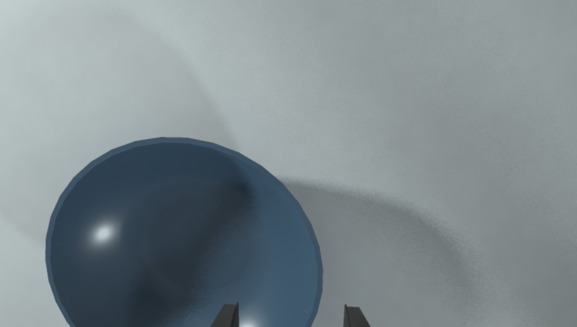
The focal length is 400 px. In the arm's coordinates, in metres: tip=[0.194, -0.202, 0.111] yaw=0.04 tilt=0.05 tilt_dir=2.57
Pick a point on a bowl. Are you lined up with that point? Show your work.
Bowl: at (181, 241)
Going straight down, the gripper lands at: (297, 230)
Error right in the image ≈ -0.076 m
Error up in the image ≈ -0.021 m
Image right, in the arm's axes = (cos(yaw), sin(yaw)) = (cos(0.04), sin(0.04)) = (0.999, 0.040)
Image up, in the arm's axes = (-sin(yaw), cos(yaw)) = (-0.040, 0.999)
Move = error right × image right + error up × image up = -0.076 × (0.999, 0.040) + (-0.021) × (-0.040, 0.999) = (-0.075, -0.024) m
Target = tip + move = (0.194, -0.202) + (-0.075, -0.024) = (0.119, -0.226) m
Length of the move = √((-0.075)² + (-0.024)²) = 0.079 m
Lined up (within 0.02 m)? 0.079 ≥ 0.02, so no
